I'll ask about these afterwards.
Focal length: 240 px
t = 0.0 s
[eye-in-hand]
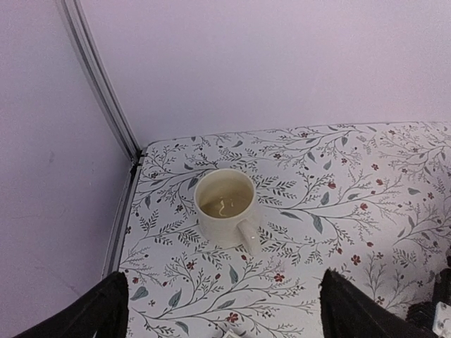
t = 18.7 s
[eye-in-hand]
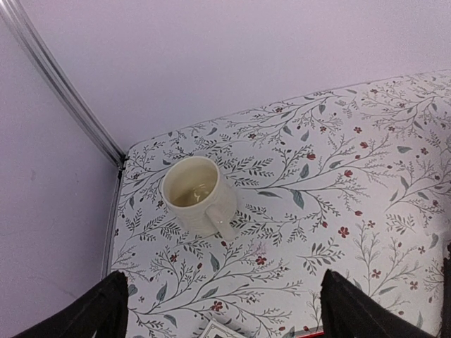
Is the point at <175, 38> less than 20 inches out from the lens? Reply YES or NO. YES
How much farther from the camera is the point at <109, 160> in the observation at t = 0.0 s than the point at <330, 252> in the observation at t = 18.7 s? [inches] 7.2 inches
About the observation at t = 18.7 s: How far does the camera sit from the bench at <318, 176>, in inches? about 15.0 inches
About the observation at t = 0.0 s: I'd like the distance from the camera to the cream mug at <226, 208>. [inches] about 15.9 inches
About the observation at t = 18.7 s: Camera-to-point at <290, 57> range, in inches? about 17.3 inches
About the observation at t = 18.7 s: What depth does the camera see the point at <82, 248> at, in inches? about 15.3 inches
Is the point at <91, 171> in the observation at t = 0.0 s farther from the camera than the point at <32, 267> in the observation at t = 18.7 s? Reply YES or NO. YES
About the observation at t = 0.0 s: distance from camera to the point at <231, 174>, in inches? about 14.5 inches
